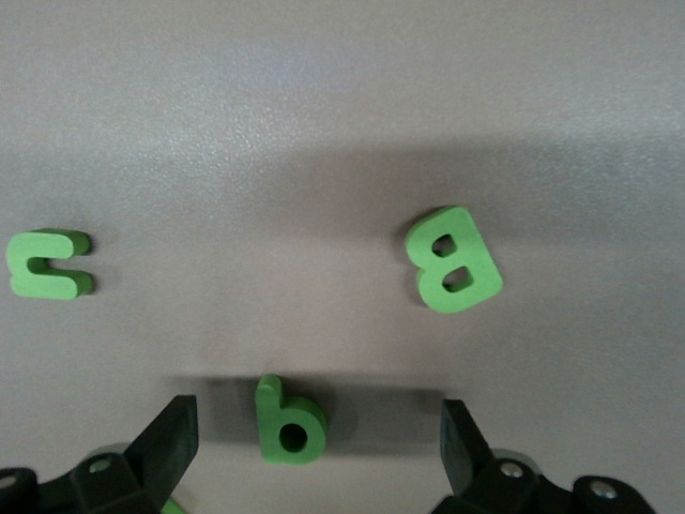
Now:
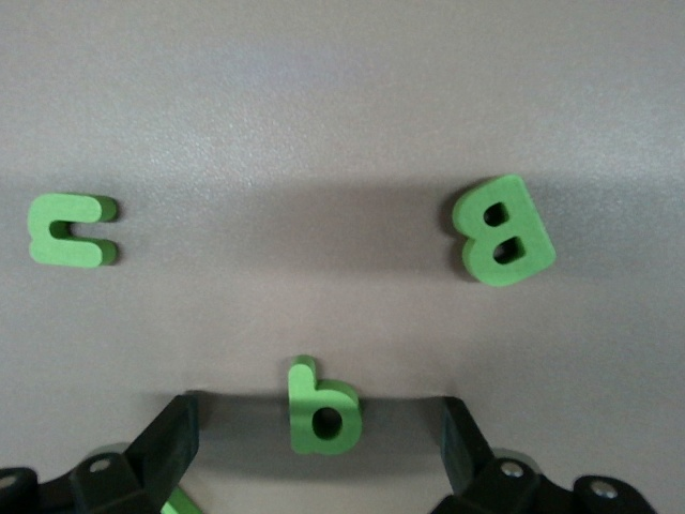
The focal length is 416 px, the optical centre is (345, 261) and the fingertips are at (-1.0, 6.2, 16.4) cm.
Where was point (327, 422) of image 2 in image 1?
[294, 436]
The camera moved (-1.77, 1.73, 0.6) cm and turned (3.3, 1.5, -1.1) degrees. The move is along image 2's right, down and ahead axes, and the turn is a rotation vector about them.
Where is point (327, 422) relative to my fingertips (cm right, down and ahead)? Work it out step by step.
In image 1: (294, 436)
Lens distortion: small
Without the rotation = (294, 436) rotated by (-3.3, -1.5, 1.1) degrees = (278, 464)
Disparity in x = 278 - 327 = -49 px
Pixels from centre = 278 - 345 = -67 px
Depth = (focal length * move right - pixels from centre * move ahead) / disparity = (416 * (-1.77) - (-67) * 0.6) / (-49) = (-736.32 - (-40.2)) / (-49) = -696.12 / (-49) = 14.2 cm
Right of the camera = (x - centre x) * depth / focal length = (327 - 345) * 14.2 / 416 = -0.6 cm
Down from the camera = (y - centre y) * depth / focal length = (422 - 261) * 14.2 / 416 = 5.5 cm
From the fingertips = (right, down, depth) - fingertips = (-0.6, 5.5, 14.2) - (-1.0, 6.2, 16.4) = (0.4, -0.7, -2.2) cm
Between the fingers? yes
